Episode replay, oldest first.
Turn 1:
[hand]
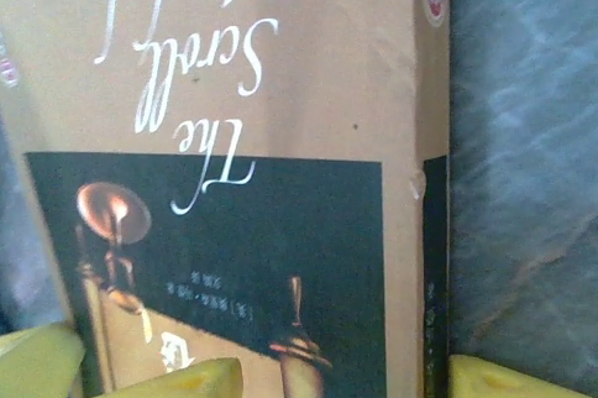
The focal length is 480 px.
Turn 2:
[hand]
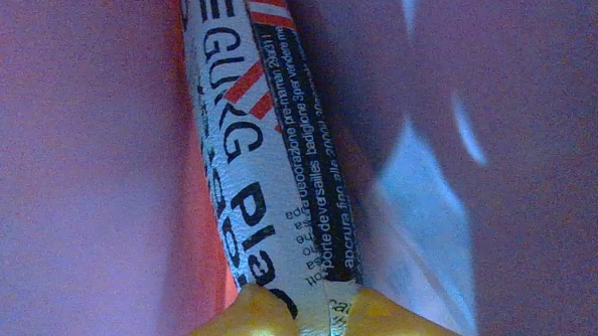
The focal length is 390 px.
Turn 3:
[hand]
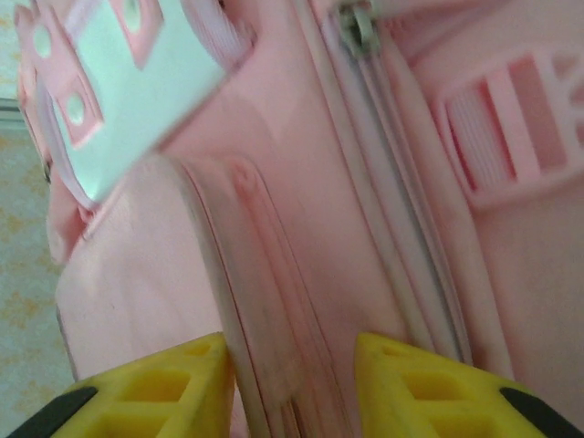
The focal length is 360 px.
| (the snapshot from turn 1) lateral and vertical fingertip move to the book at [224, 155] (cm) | left by 2.5; up by 3.7 |
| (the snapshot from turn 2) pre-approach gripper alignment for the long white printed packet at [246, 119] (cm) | left by 2.0; up by 4.0 |
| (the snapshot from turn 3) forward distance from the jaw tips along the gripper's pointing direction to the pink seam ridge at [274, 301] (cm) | 1.0 |
